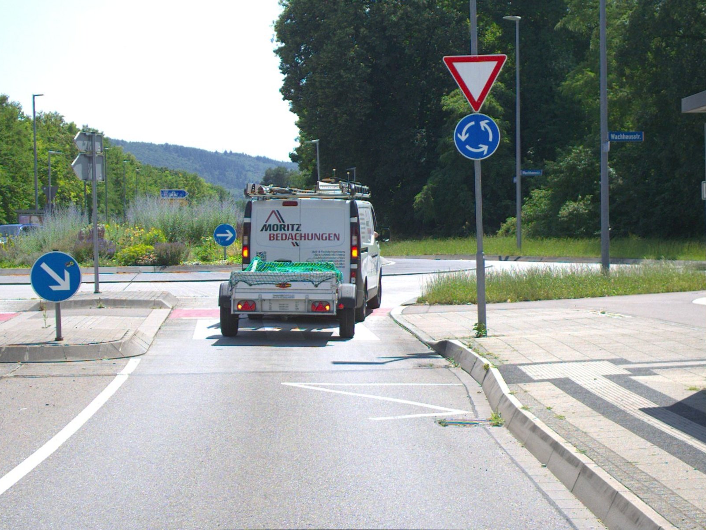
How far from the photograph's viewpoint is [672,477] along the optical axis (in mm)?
8579

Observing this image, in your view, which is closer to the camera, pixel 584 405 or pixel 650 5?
pixel 584 405

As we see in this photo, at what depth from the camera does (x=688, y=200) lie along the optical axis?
63033 mm

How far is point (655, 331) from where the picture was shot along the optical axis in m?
18.9

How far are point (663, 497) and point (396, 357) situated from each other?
10.3m

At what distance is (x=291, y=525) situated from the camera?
789 cm

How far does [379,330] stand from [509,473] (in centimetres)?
1211

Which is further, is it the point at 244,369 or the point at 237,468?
the point at 244,369

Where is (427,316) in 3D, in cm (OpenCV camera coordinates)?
(121, 83, 2460)

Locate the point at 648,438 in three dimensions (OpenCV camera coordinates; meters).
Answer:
(1.98, 1.15, 10.16)

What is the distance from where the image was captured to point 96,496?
8756mm

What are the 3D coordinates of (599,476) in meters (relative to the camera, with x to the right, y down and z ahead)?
(1.41, 1.20, 8.69)

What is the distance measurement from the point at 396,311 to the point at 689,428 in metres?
15.6

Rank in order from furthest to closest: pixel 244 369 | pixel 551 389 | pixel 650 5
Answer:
pixel 650 5 > pixel 244 369 > pixel 551 389

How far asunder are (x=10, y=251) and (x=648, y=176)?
32665mm

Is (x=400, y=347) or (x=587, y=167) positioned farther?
(x=587, y=167)

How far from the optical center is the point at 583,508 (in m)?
8.67

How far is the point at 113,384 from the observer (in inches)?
586

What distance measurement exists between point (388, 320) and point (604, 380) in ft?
34.2

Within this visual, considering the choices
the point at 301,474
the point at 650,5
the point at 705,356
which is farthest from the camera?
the point at 650,5

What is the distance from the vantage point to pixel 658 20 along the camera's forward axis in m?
63.7

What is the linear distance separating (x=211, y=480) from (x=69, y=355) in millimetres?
7890

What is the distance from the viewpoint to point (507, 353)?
16448 millimetres
